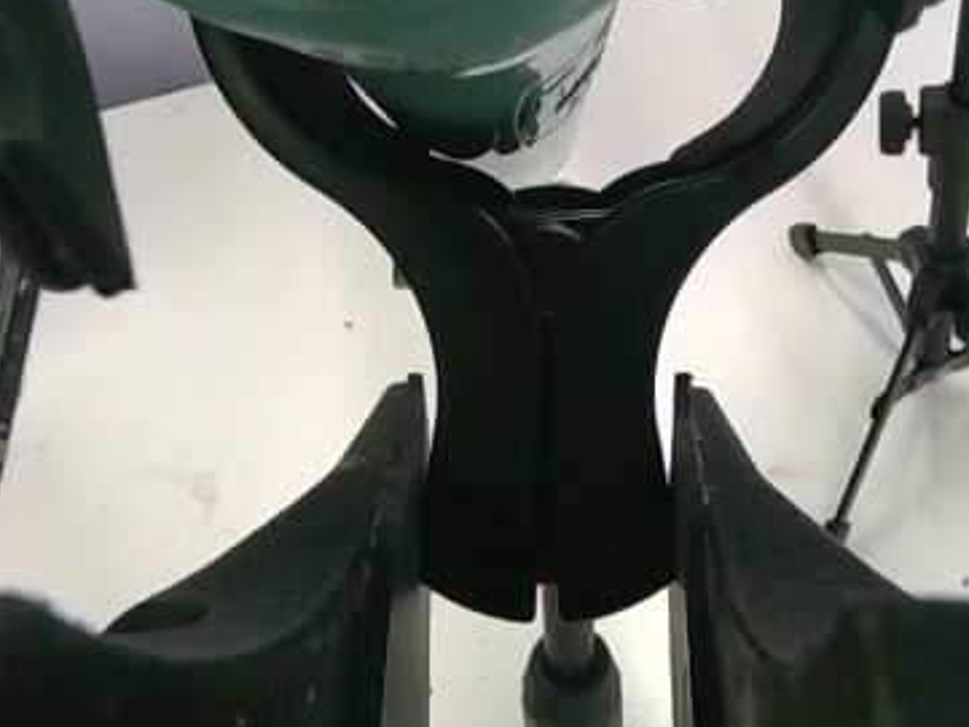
Tell me whether the thin black stand pole at pixel (956, 315) is left or right of the end effector.
right

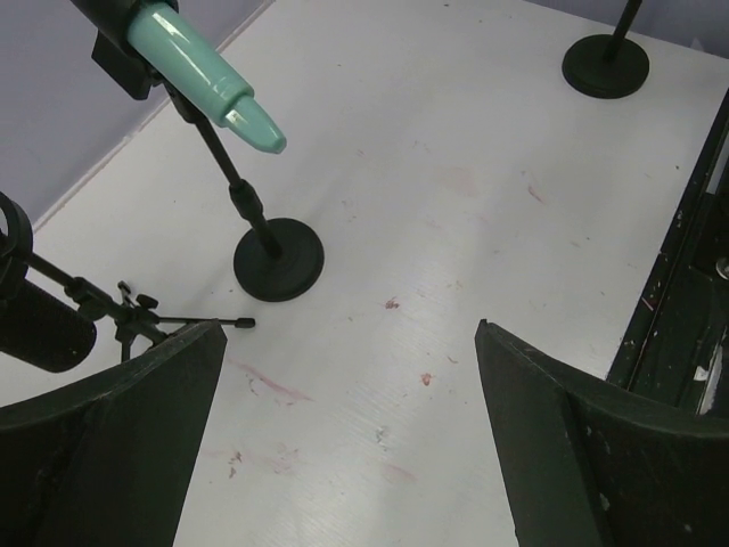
Tell me whether the black disc at pixel (269, 279) is left or right of the end effector.
left

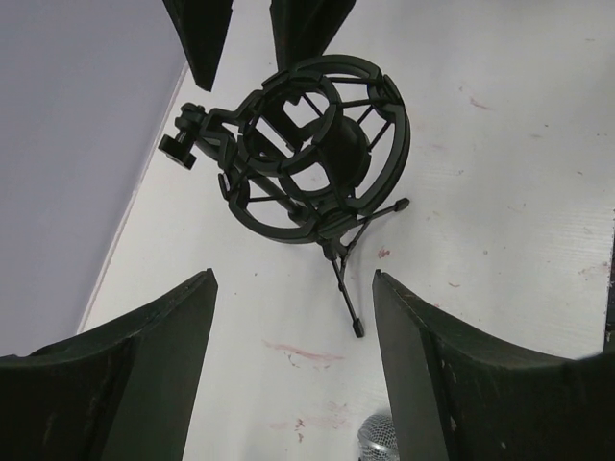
Tell me whether the mic at pixel (377, 432) is left or right of the end effector.
right

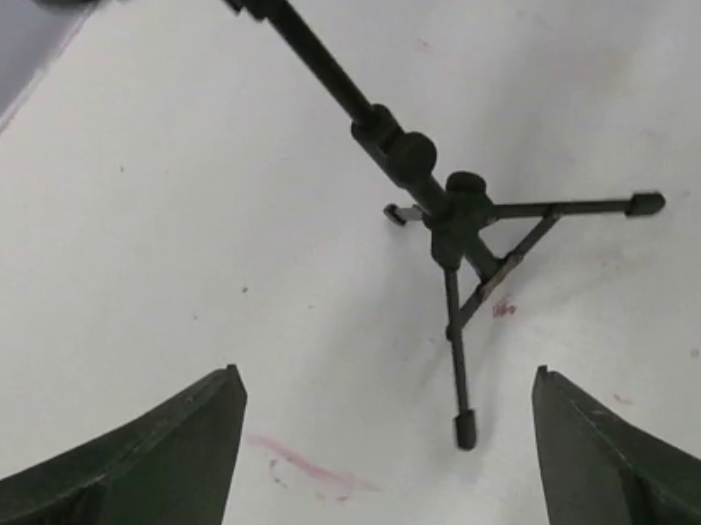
Tell me whether the stand at pixel (457, 210) is left or right of the end effector.
right

